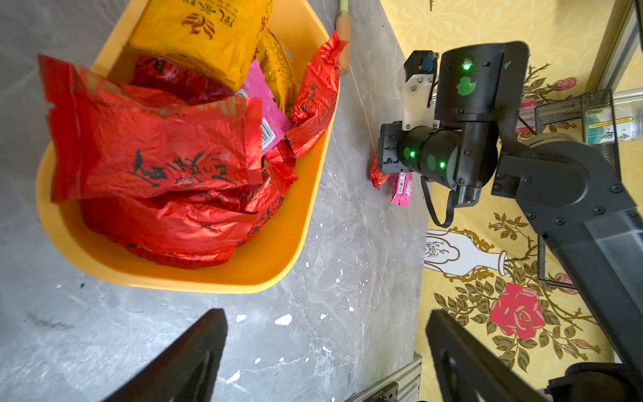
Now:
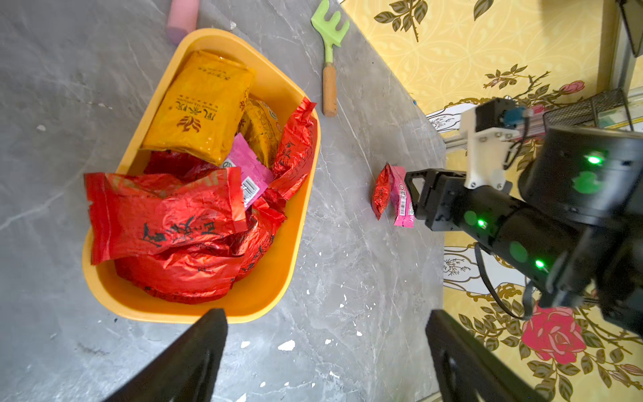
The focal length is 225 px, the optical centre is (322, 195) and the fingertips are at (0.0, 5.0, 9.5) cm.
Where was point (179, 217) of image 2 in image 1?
[185, 149]
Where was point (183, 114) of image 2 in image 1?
[190, 9]
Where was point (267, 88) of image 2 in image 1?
[282, 19]
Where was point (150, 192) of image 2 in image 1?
[146, 106]
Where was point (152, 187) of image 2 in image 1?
[146, 103]
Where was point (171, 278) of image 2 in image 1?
[165, 234]
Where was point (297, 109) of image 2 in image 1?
[324, 46]
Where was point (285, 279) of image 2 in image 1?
[296, 250]
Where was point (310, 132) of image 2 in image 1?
[336, 77]
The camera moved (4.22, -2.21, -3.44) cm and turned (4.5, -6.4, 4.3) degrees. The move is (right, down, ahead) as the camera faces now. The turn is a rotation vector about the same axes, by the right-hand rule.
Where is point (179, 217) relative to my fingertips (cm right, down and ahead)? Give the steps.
Same point in image 1: (185, 149)
Lens distortion: small, but non-square pixels can throw off triangulation
Depth by eye ≈ 15.6 cm
Right of the camera = (x − centre x) × depth / focal length = (179 − 322) × 15.6 / 225 = -9.9 cm
Down from the camera = (y − centre y) × depth / focal length = (217 − 195) × 15.6 / 225 = 1.5 cm
From the fingertips = (right, down, depth) − fingertips = (-9.9, 1.5, 15.6) − (0.0, 5.0, 9.5) = (-9.9, -3.5, 6.1) cm
Between the fingers? no
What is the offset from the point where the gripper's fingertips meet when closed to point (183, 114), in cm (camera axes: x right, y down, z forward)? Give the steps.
Same point in image 1: (190, 9)
Lens distortion: small
With the camera's turn undone = (190, 9) rotated by (-4.5, 6.4, -4.3) degrees = (217, 54)
Parallax in y = 54 − 114 = -60 px
Pixels from centre = 54 − 195 = -141 px
Depth = (focal length × move down − pixels from centre × move ahead) / parallax = (225 × (-2.21) − (-141) × (-3.44)) / (-60) = (-497.25 − 485.04) / (-60) = -982.29 / (-60) = 16.4 cm
Right of the camera ≈ -10.2 cm
Down from the camera ≈ -5.6 cm
From the fingertips = (right, down, depth) − fingertips = (-10.2, -5.6, 16.4) − (0.0, 5.0, 9.5) = (-10.2, -10.6, 6.9) cm
Between the fingers? no
